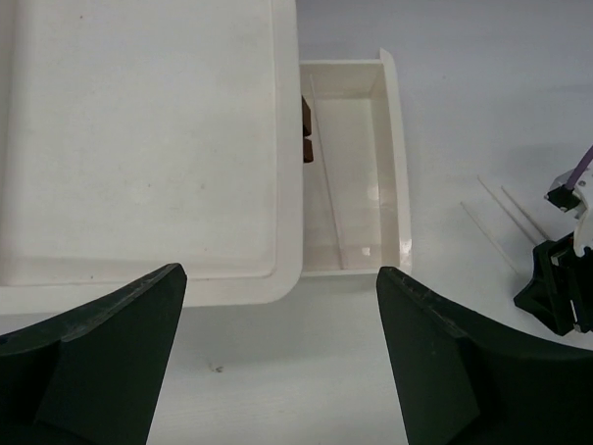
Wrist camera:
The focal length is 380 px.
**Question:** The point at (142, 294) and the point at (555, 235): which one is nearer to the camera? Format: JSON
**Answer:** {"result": "point at (142, 294)"}

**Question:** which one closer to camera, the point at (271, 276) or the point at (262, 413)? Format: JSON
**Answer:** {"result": "point at (271, 276)"}

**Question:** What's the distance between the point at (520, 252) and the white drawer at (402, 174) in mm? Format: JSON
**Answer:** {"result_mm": 201}

